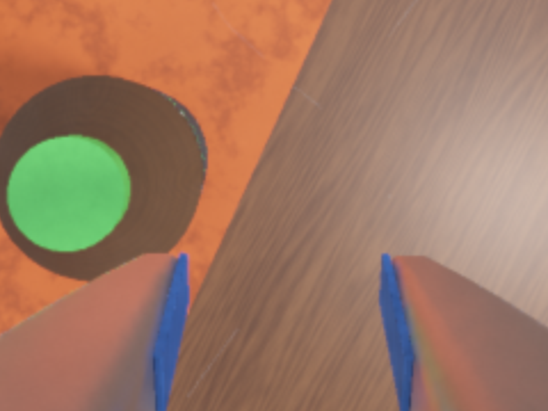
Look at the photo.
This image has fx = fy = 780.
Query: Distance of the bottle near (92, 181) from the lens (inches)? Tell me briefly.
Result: About 8.2 inches.
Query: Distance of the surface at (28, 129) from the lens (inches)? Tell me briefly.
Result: About 9.6 inches.
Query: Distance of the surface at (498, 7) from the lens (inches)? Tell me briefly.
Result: About 15.1 inches.
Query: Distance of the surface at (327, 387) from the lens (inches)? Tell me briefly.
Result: About 15.8 inches.
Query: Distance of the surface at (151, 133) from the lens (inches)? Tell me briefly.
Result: About 9.6 inches.
